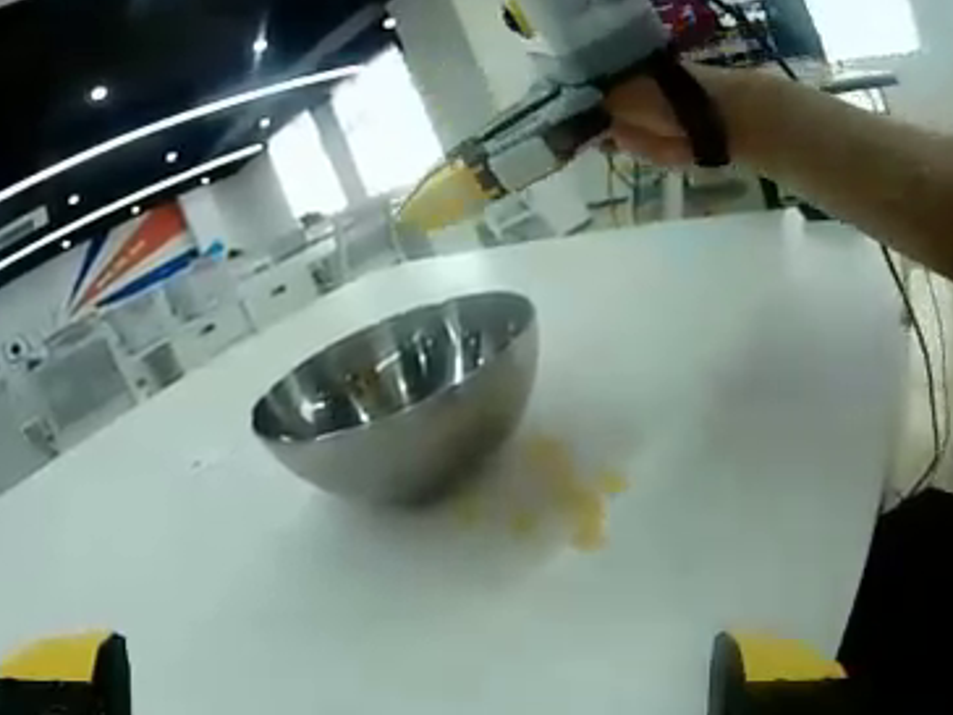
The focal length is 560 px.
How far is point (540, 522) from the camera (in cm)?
28.6
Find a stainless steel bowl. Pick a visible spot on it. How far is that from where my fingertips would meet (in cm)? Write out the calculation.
Where the fingertips would meet: pixel (409, 591), depth ≈ 12.4 cm
Stainless steel bowl: pixel (357, 438), depth ≈ 26.5 cm
Ahead = object depth - fingertip depth = 26.5 - 12.4 = 14.1 cm
Right of the fingertips ≈ -2.8 cm
Down from the fingertips ≈ -2.1 cm
Distance = √(ahead² + right² + down²) = √(14.1² + (-2.8)² + (-2.1)²) = 14.5 cm
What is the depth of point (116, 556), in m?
0.441
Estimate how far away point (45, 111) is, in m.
3.239
